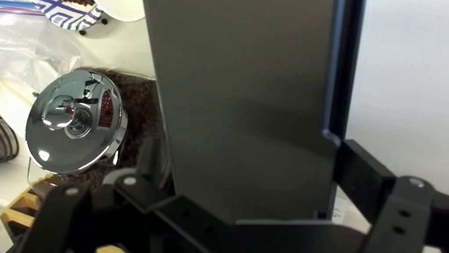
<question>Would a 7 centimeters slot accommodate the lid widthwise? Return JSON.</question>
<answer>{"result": false}</answer>
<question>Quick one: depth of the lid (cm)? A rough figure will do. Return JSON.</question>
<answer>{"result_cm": 36}</answer>
